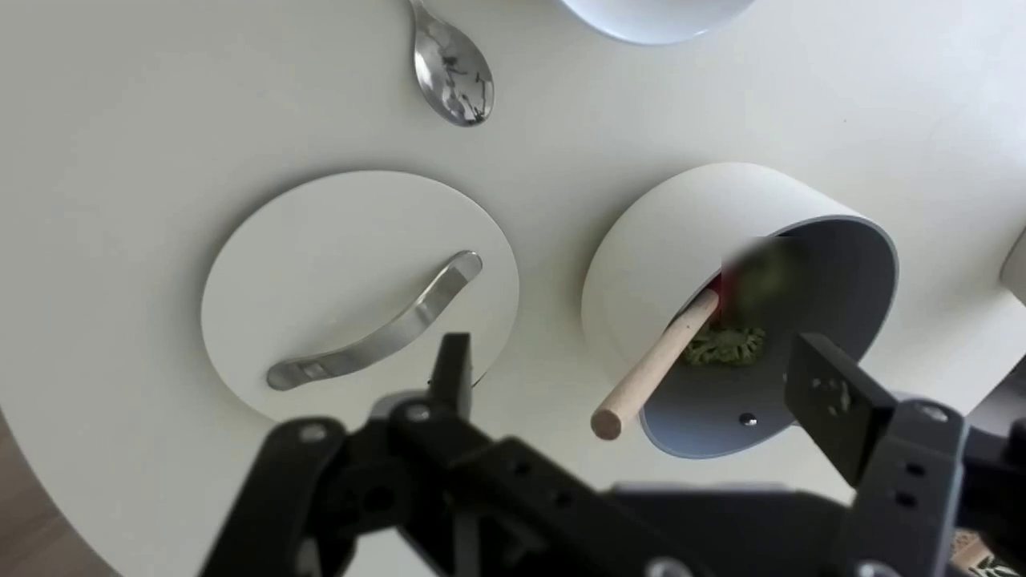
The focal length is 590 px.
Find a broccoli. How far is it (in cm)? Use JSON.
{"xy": [725, 345], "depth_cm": 49.4}
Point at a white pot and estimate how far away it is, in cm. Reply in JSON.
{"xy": [732, 203], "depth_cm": 36.3}
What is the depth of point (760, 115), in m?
0.434
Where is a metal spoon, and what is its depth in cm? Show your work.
Pixel: (454, 73)
Endpoints: (416, 73), (477, 49)
Apparent size = √((477 − 416)² + (73 − 49)²) = 66 px
Physical size ≈ 3.6 cm
Distance = focal length × physical size / apparent size = 590 × 3.6 / 66 = 32.2 cm
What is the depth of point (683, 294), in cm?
33.6
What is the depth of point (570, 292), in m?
0.460
